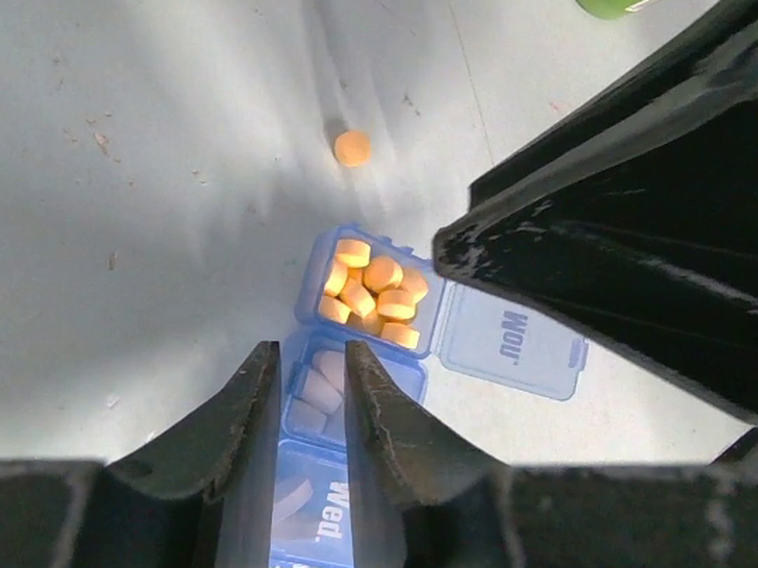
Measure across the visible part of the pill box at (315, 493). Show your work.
Real span ~ 3.1 cm
Opposite edges: (311, 566), (319, 449)
Span in the image = sqrt((319 - 311)**2 + (566 - 449)**2) = 117 px
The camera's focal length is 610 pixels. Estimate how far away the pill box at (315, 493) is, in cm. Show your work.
Distance = focal length * real span / span in the image = 610 * 3.1 / 117 = 16.2 cm
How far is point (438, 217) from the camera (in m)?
0.200
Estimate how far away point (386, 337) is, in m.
0.160
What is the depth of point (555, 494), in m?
0.033
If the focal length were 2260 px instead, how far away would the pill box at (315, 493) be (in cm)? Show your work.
Distance = focal length * real span / span in the image = 2260 * 3.1 / 117 = 59.9 cm
